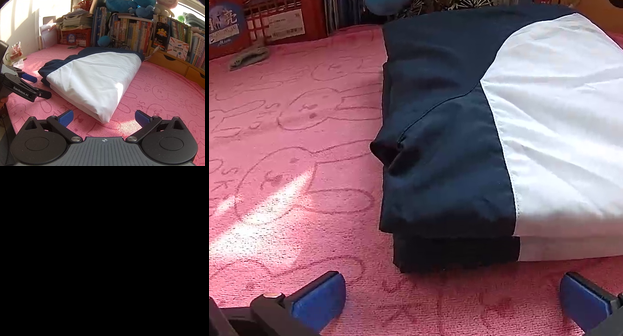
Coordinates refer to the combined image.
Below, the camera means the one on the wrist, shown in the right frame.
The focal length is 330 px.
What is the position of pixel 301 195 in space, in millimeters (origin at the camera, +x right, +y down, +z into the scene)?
(-73, 16, 202)

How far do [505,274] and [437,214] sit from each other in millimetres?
53

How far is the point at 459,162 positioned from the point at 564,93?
0.097m

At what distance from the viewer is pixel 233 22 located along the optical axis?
0.444 meters

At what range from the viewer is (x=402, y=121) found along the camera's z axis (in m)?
0.164

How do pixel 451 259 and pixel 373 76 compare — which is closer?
pixel 451 259

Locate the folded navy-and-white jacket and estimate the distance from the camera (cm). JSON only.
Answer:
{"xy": [545, 131], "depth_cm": 16.4}

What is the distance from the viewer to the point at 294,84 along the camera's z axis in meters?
0.341

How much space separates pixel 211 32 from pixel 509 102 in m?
0.518

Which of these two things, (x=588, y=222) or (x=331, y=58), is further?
(x=331, y=58)

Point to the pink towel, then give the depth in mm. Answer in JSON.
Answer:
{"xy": [234, 157], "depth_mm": 242}

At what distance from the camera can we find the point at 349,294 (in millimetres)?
147

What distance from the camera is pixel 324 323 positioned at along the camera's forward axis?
11.3 cm

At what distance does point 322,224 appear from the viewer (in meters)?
0.183

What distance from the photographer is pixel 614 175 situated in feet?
0.449

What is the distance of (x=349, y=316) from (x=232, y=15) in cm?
51.0

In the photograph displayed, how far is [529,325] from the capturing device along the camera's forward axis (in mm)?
128

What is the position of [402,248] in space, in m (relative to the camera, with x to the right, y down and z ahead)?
(-0.006, 0.035, 0.143)

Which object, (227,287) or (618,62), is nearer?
(227,287)
